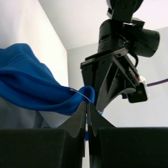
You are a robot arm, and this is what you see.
**Which way is the jacket at (20,82), left or right of the gripper jaws?
a: left
b: right**
a

**The jacket at (20,82) — how far ahead of the fingertips along the approach axis?
a: 3 cm
b: 5 cm**
a

